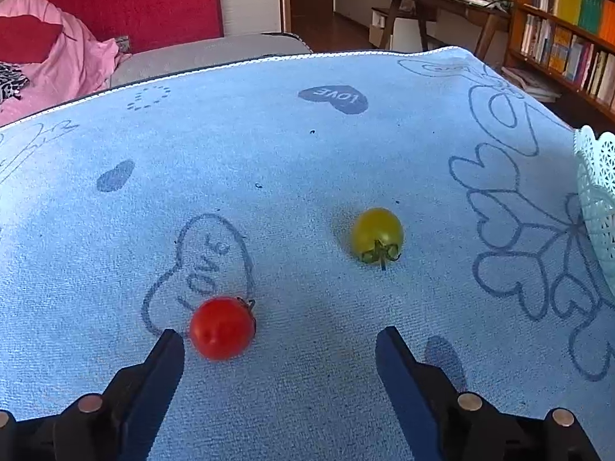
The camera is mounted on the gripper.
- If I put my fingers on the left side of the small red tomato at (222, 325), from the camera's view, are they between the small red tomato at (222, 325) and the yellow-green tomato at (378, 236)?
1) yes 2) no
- 2) no
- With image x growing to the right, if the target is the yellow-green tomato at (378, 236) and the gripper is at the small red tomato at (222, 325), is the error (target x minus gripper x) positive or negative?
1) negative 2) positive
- 2) positive
